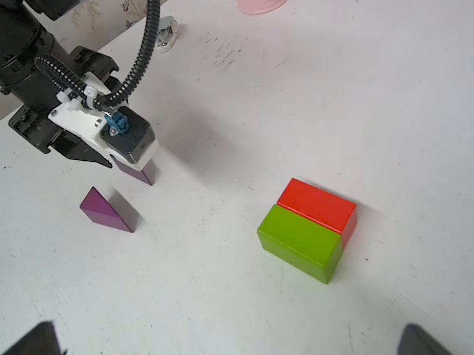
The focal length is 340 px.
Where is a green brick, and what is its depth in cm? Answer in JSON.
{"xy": [292, 236], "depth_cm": 27.2}
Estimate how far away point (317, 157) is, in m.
0.35
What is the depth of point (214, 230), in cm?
33.1
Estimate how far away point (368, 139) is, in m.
0.35
